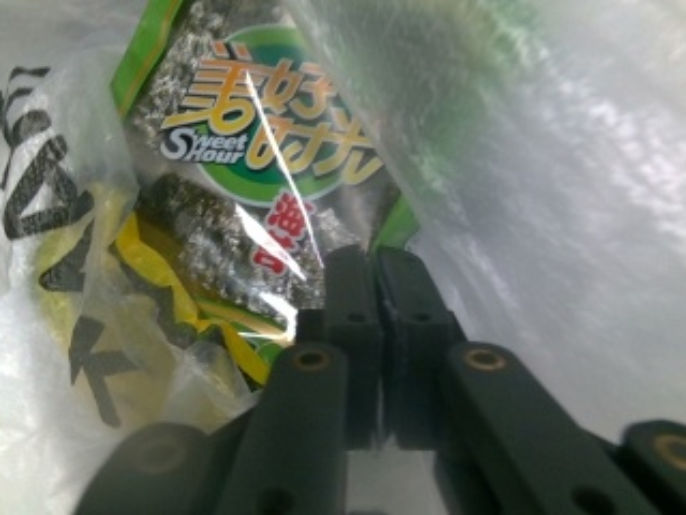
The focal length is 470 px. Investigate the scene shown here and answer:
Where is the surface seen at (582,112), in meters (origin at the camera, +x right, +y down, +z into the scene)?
(0.060, -0.037, 0.119)

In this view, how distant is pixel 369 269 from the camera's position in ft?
0.303

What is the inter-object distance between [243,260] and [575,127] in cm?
9.1

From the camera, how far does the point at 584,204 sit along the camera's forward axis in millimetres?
119

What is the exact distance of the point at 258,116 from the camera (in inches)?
4.66

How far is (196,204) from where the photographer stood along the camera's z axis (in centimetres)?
12.1

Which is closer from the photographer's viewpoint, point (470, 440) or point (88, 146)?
point (470, 440)

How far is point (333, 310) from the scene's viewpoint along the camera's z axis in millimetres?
76

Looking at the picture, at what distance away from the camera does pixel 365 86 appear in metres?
0.134

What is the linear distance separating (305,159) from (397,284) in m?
0.049

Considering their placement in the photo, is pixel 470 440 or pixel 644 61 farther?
pixel 644 61

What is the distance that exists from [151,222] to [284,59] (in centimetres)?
5.6

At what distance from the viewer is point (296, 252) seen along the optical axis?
0.382 feet

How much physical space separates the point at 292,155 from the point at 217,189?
21mm

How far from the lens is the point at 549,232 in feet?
0.400

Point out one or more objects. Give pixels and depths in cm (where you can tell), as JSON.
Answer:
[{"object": "packet", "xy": [249, 140], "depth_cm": 11.9}, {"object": "bag", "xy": [35, 181]}]

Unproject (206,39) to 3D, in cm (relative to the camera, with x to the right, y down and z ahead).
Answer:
(-3.6, -5.7, 12.1)

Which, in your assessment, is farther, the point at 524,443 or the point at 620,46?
the point at 620,46
